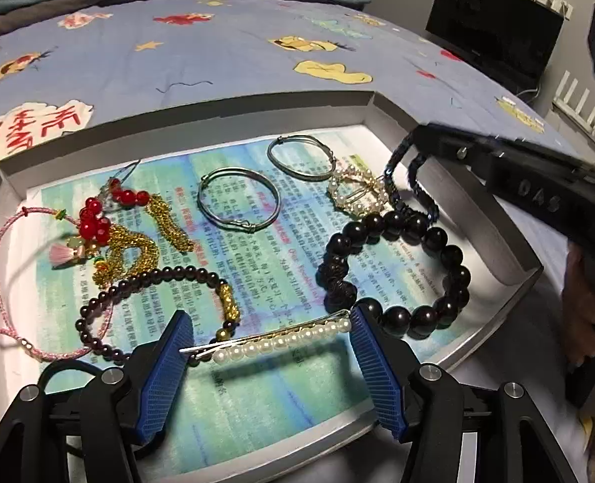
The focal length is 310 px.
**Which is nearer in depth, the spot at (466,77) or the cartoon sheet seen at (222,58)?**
the cartoon sheet seen at (222,58)

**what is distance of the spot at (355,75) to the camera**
35.1 centimetres

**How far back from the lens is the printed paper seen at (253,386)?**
11.2 centimetres

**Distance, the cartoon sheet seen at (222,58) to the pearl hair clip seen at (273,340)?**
35.2 centimetres

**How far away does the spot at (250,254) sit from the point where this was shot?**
15.2 centimetres

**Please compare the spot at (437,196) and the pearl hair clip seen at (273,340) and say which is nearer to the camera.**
the pearl hair clip seen at (273,340)

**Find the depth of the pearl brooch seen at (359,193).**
19.5 centimetres

